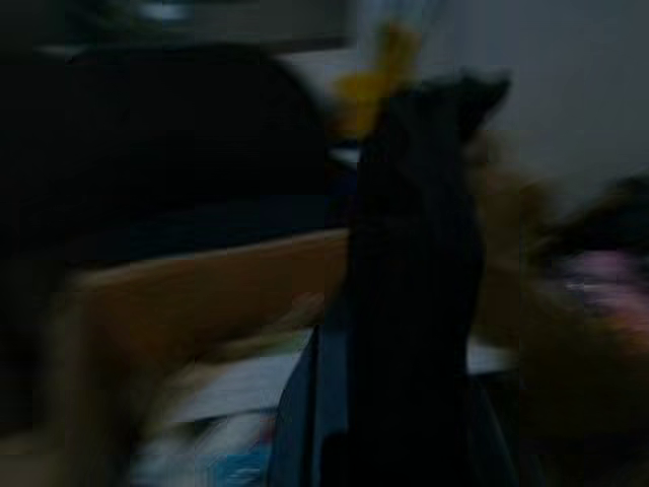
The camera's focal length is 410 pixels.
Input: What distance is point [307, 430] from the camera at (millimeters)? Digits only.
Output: 70
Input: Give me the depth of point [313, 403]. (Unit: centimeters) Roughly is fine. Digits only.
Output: 7
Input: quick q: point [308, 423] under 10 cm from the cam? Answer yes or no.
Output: Yes.
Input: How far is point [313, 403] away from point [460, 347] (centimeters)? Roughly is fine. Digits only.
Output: 3
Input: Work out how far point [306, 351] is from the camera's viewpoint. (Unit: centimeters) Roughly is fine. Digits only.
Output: 8
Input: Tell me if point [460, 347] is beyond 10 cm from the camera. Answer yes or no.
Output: No.
